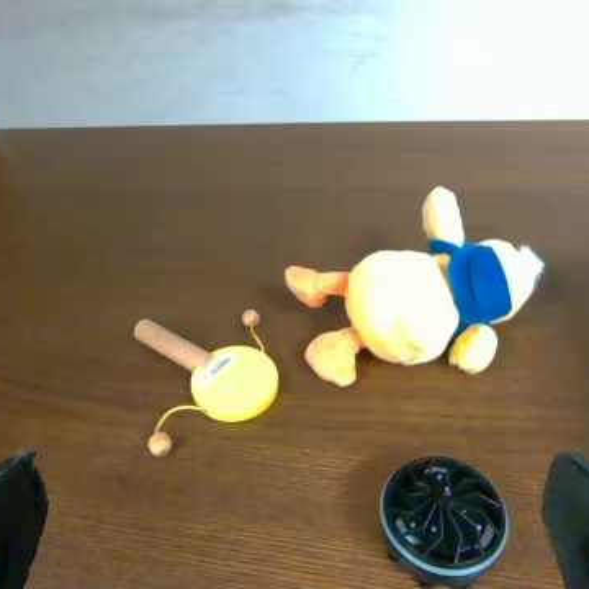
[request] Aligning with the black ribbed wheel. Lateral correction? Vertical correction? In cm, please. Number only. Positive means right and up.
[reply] (6, -10)
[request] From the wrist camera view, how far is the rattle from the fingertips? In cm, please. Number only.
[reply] 22
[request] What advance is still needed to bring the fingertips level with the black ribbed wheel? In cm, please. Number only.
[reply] 9
